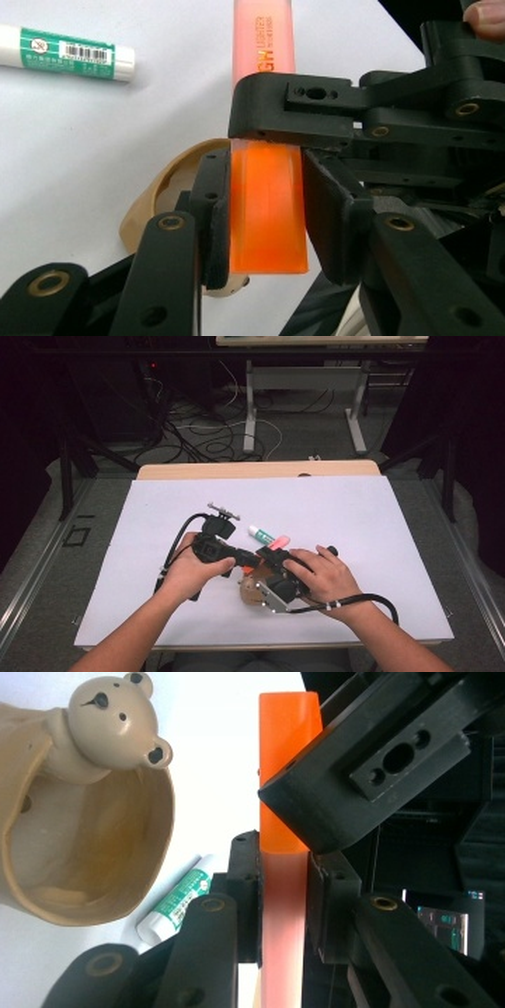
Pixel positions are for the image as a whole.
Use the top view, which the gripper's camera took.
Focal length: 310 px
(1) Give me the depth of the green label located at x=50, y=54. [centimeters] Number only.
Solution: 20
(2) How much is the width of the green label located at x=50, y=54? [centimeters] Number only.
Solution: 2
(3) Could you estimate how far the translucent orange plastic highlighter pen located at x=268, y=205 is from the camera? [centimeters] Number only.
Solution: 9
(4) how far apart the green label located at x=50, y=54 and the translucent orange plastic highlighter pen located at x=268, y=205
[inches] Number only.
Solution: 8
